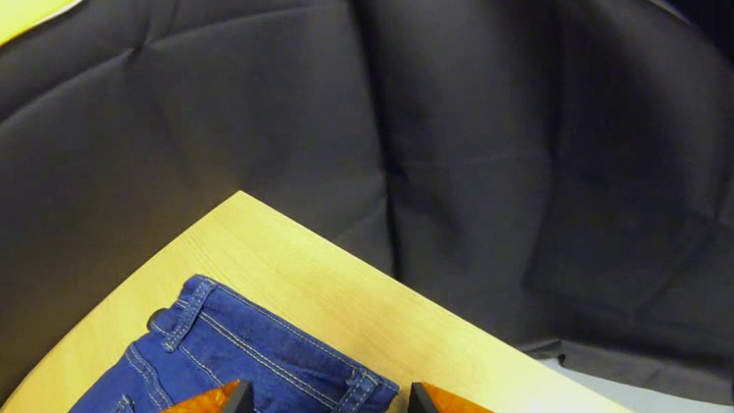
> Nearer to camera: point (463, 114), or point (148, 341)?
Point (148, 341), by the look of it.
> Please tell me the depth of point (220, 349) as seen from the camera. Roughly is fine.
14 centimetres or so.
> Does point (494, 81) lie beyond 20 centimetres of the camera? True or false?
True
